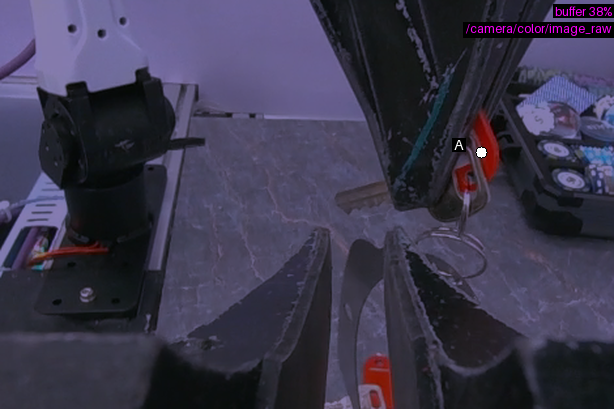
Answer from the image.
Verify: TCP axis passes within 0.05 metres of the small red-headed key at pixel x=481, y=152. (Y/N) Y
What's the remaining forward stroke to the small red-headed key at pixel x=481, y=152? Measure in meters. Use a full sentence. The along-axis distance from the fingertips to the small red-headed key at pixel x=481, y=152 works out to 0.019 metres.
